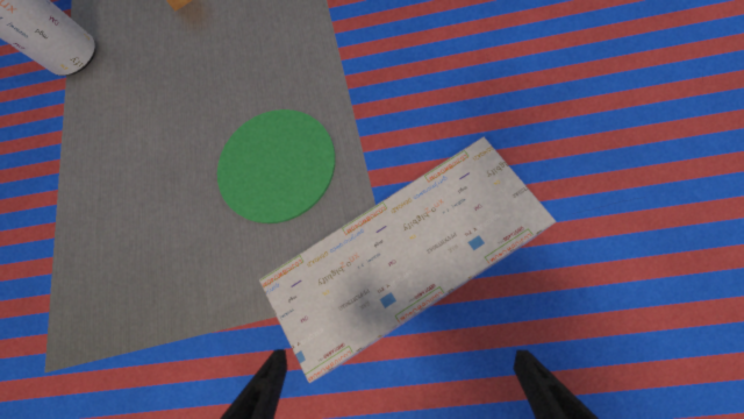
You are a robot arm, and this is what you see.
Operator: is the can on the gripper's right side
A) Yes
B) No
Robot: B) No
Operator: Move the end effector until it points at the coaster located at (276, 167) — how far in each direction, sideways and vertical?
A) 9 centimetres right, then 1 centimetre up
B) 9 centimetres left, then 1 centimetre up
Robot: B) 9 centimetres left, then 1 centimetre up
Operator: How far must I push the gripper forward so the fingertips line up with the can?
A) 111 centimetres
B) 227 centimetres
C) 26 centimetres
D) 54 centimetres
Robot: C) 26 centimetres
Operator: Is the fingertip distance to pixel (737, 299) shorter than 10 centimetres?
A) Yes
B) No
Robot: B) No
